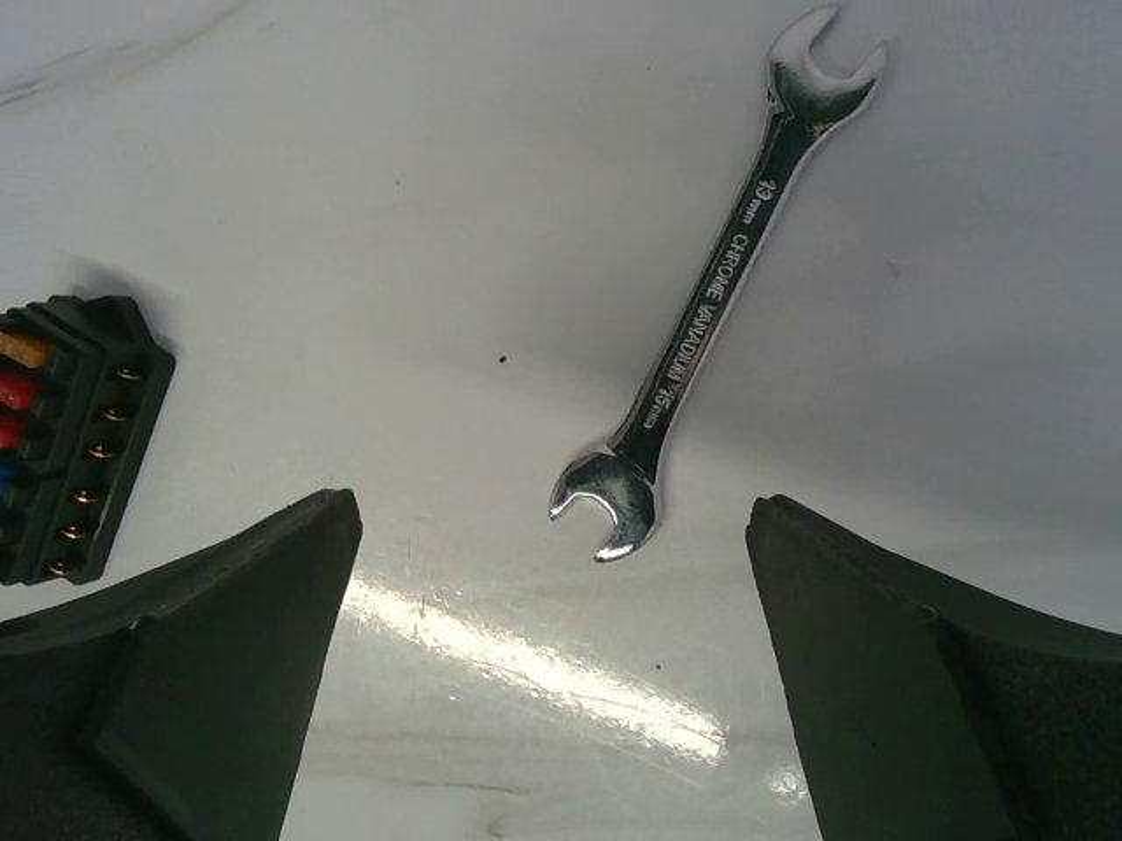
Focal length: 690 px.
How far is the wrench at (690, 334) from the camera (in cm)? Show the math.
Real size: about 13.1 cm
Endpoints: (604, 508), (821, 72)
Size in pixels = sqrt((821 - 604)^2 + (508 - 72)^2) = 487 px
Depth = focal length * real size / size in pixels = 690 * 13.1 / 487 = 18.6 cm
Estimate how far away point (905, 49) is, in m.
0.17
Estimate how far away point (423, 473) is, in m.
0.22
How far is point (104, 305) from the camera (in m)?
0.24
